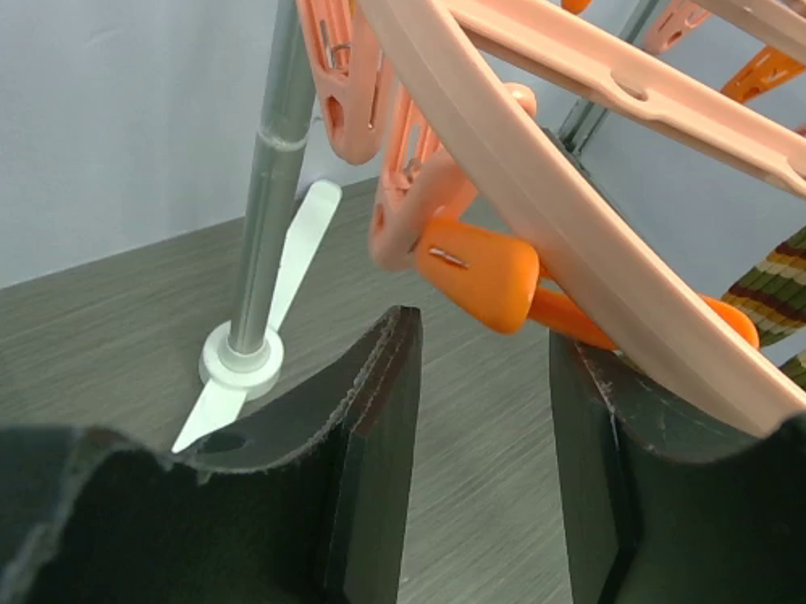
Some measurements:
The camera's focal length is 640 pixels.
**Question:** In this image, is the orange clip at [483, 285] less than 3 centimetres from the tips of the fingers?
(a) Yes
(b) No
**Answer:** b

